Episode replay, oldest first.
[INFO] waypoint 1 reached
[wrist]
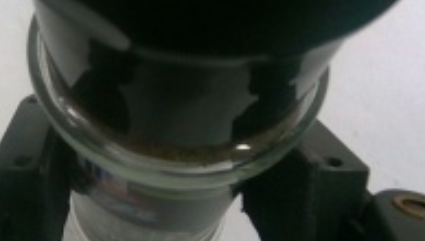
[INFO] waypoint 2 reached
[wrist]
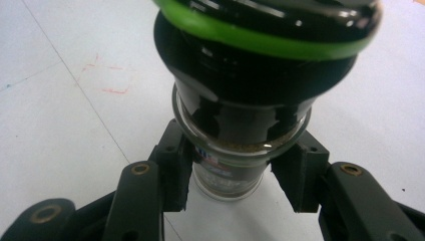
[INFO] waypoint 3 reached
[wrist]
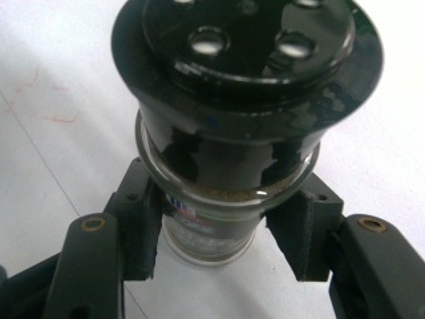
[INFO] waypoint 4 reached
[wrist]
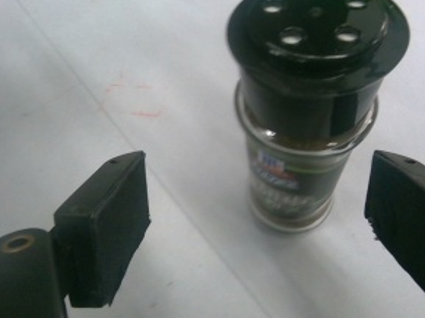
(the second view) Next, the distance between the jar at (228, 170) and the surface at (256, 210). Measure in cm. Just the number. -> 6.5
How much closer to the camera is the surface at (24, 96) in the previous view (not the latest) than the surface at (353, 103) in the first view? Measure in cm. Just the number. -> 3.8
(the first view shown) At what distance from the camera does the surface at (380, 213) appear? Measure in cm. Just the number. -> 7.3
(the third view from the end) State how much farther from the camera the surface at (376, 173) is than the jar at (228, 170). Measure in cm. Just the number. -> 6.1
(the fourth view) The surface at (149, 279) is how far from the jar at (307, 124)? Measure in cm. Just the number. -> 11.0
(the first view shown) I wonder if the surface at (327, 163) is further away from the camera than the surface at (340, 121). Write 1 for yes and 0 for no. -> 0
